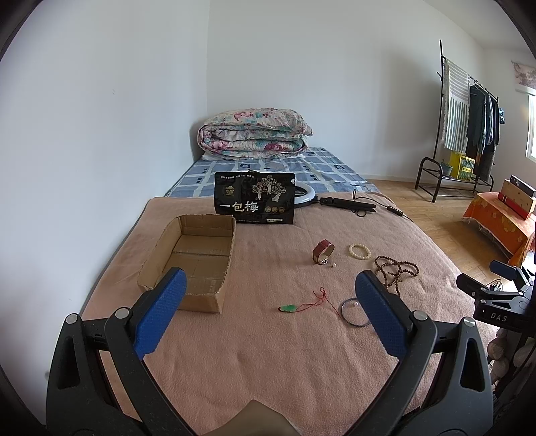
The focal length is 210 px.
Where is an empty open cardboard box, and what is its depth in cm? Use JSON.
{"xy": [196, 255], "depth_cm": 47.6}
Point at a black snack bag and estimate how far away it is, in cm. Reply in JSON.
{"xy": [255, 198], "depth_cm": 59.9}
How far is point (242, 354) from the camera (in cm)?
27.3
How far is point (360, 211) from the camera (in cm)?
69.3
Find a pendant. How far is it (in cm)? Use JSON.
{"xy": [289, 308], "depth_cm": 35.4}
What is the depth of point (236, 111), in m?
1.230
